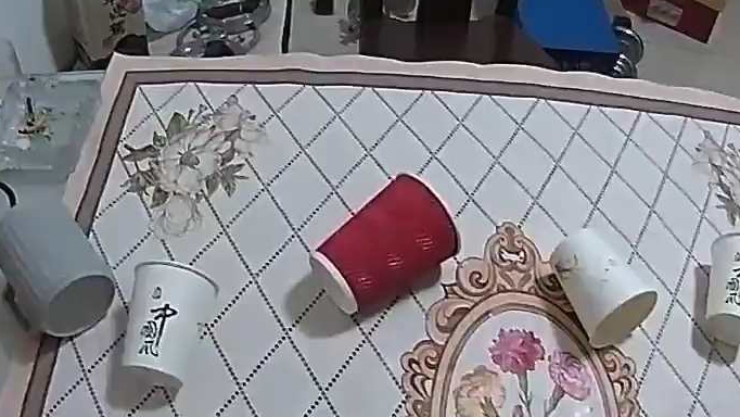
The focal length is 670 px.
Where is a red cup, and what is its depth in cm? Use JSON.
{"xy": [404, 235], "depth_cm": 53.8}
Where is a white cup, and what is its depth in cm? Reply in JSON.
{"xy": [609, 293], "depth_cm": 50.4}
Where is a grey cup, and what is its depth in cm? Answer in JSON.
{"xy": [60, 279], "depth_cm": 52.3}
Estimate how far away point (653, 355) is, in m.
0.536
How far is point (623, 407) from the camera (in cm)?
51.0
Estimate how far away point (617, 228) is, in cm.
61.6
